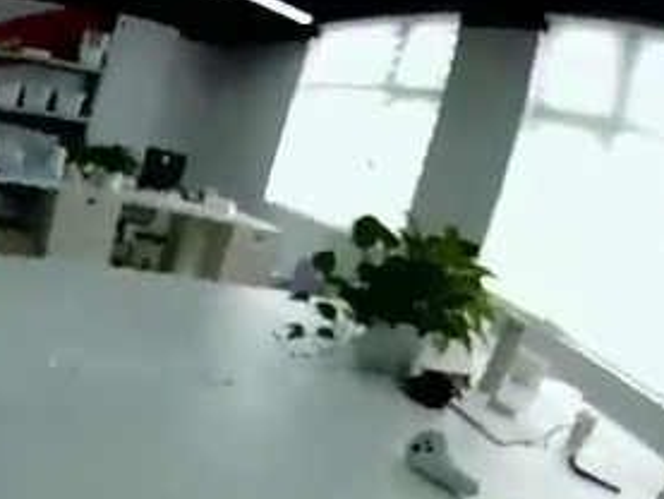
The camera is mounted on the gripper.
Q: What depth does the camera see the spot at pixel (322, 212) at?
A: 3.97 m
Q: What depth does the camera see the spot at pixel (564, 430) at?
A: 1.26 m
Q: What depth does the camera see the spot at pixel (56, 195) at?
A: 2.73 m
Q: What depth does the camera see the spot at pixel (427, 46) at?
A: 3.43 m
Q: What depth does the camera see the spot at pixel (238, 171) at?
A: 4.95 m
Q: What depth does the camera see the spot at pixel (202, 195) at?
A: 4.12 m
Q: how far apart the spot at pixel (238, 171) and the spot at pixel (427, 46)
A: 2.33 m
